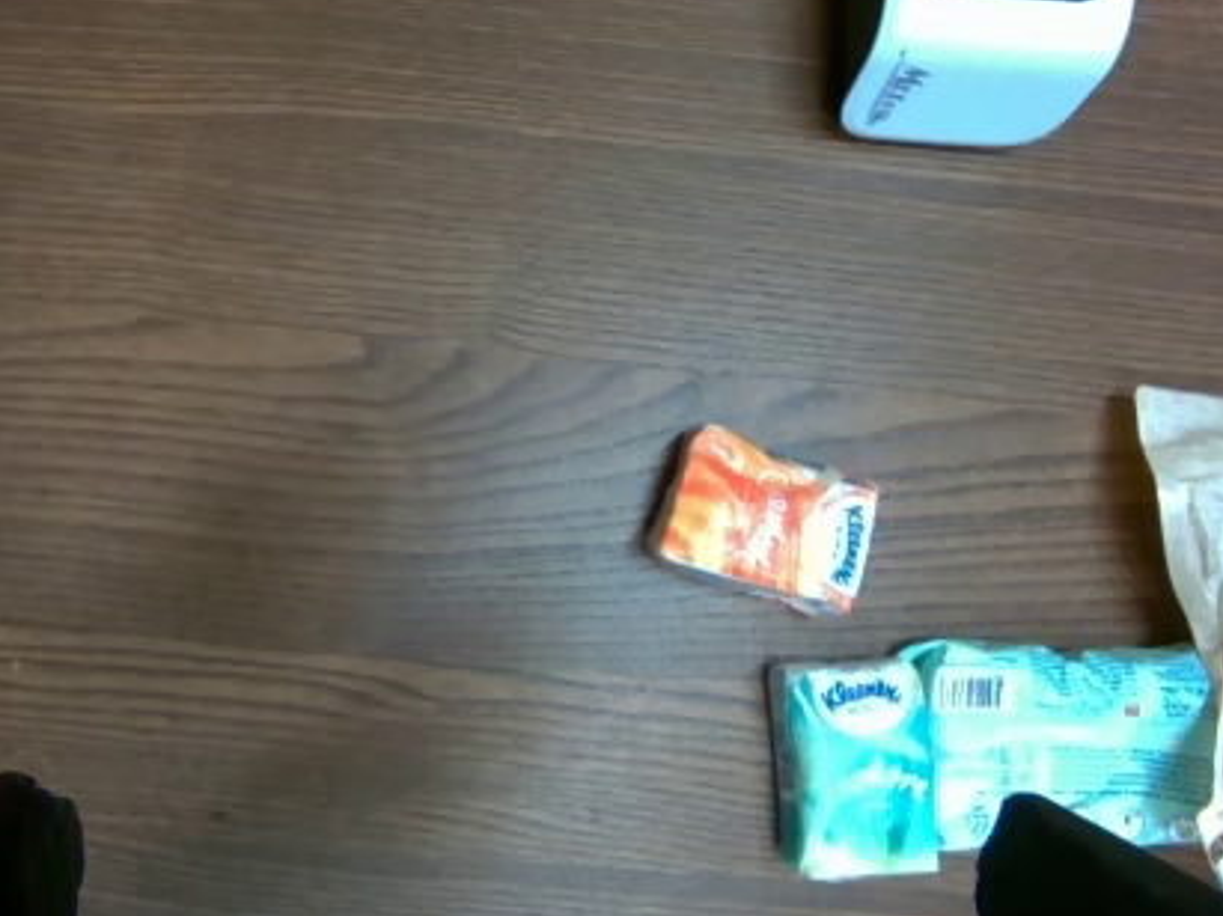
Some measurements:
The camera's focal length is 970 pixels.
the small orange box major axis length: 74 mm
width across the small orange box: 50 mm
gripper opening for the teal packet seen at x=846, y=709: 55 mm
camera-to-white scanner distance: 338 mm
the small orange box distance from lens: 347 mm
